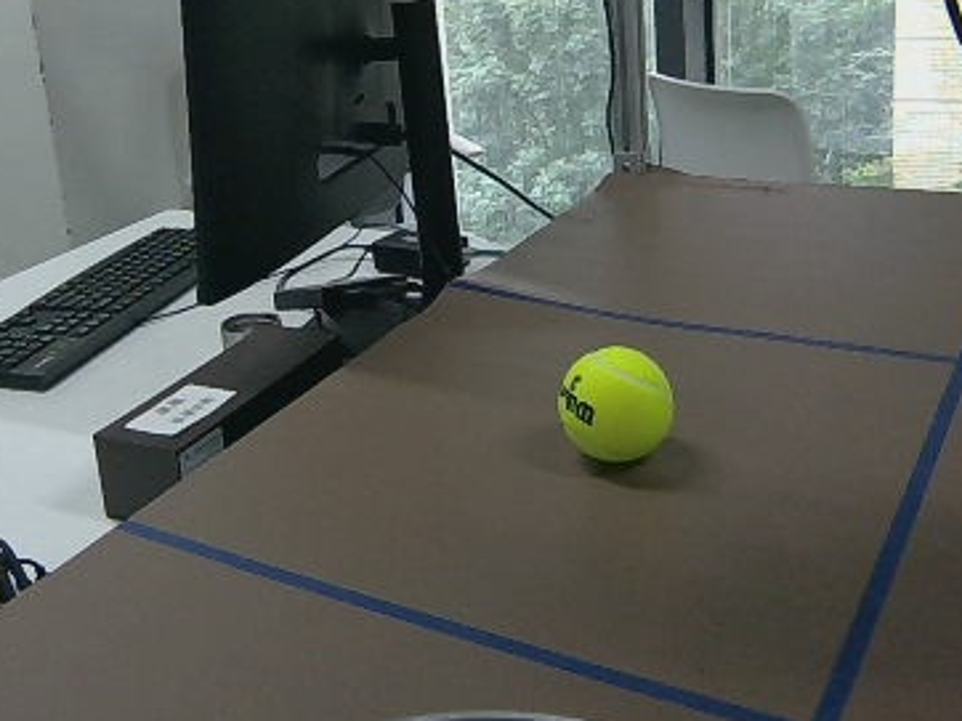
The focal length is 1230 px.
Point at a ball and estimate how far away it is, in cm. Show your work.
Location: (617, 395)
Endpoints: (559, 404), (673, 404)
Size in the image = 673 - 559 = 114 px
True size ≈ 6.7 cm
Distance from the camera = focal length × true size / size in the image = 1230 × 6.7 / 114 = 72.3 cm
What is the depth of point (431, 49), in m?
1.12
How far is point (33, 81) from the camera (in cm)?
228.8
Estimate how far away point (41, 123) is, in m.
2.31
